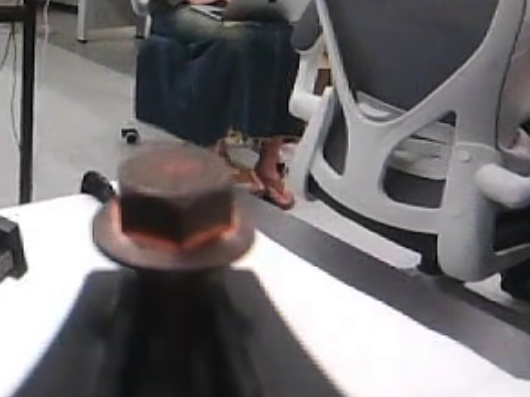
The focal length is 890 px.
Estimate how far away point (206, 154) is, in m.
0.116
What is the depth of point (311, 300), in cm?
70.5
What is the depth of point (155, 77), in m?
3.204
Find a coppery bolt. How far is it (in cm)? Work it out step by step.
Pixel: (176, 194)
Endpoints: (118, 198), (233, 198)
Apparent size = 233 - 118 = 115 px
Physical size ~ 1.4 cm
Distance from the camera = focal length * physical size / apparent size = 890 * 1.4 / 115 = 10.8 cm
